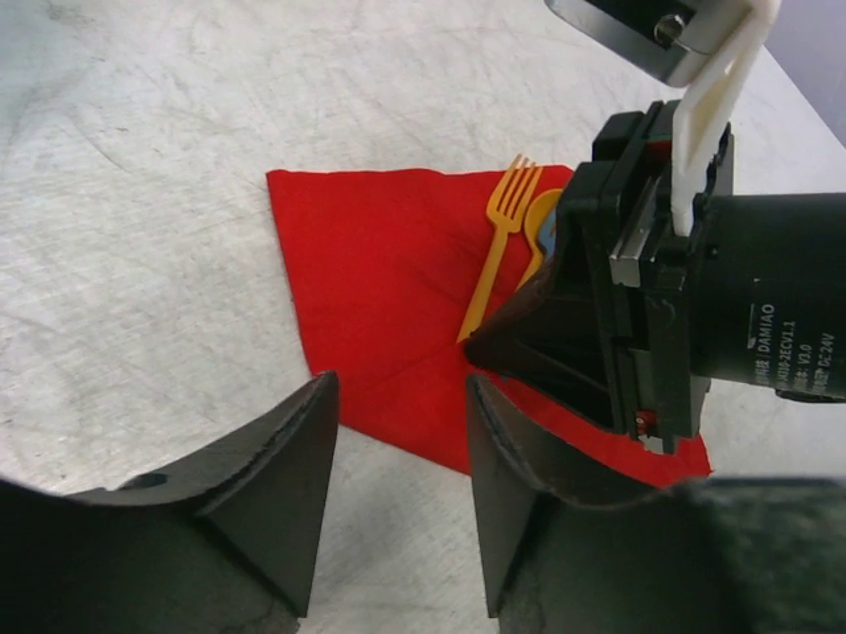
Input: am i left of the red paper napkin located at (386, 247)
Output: nope
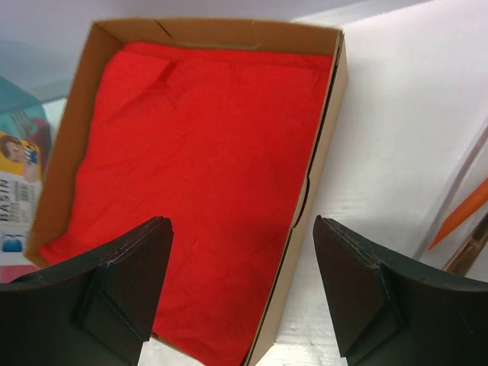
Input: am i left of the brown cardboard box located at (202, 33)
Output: nope
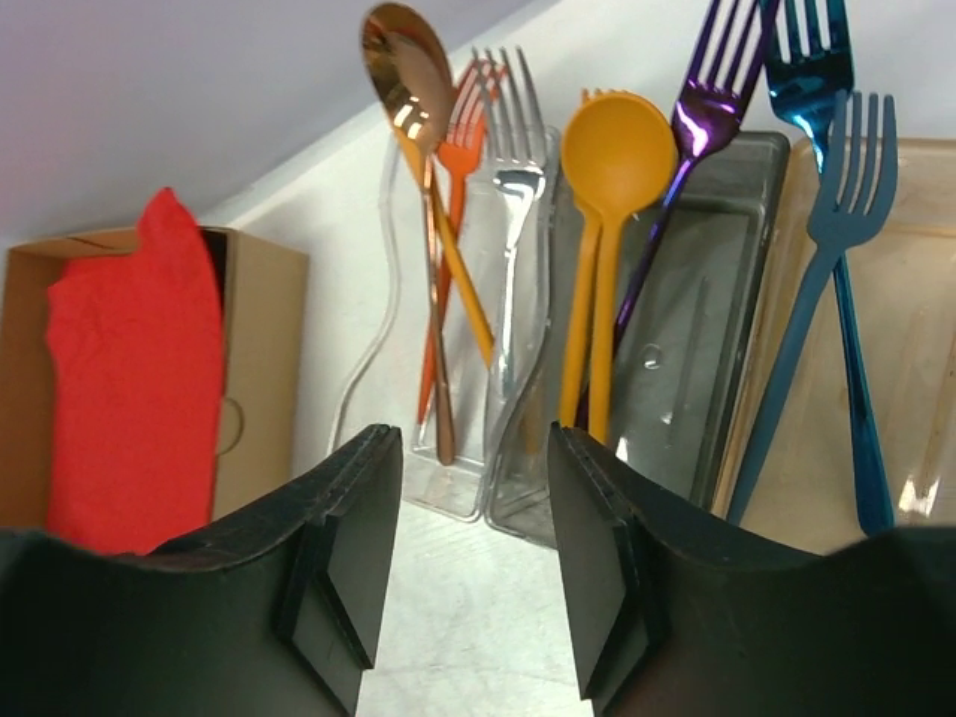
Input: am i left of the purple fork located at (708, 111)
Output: yep
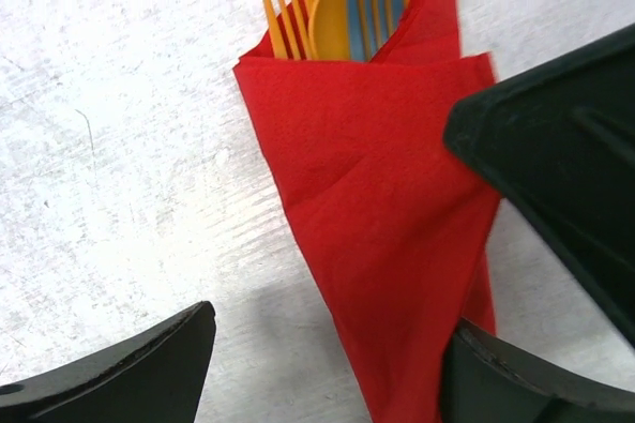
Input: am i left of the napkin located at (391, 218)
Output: yep
